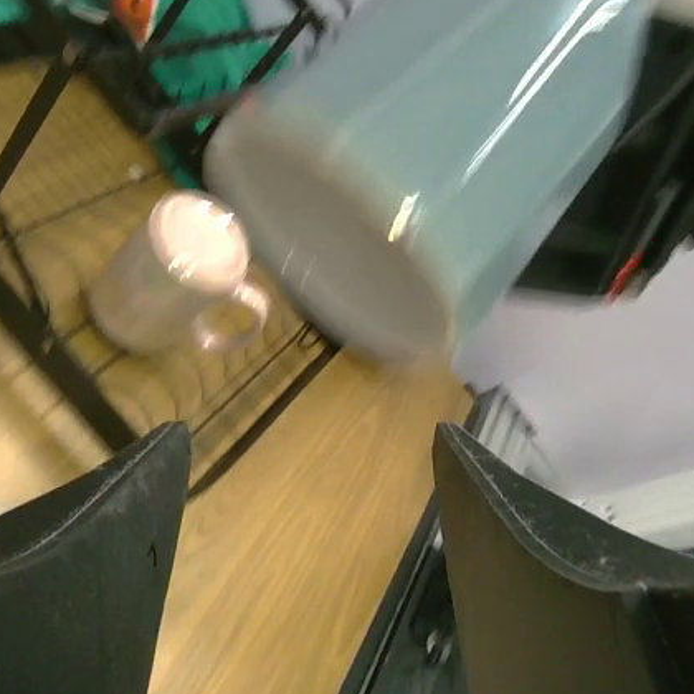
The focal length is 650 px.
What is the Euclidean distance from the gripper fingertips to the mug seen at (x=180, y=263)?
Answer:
342 mm
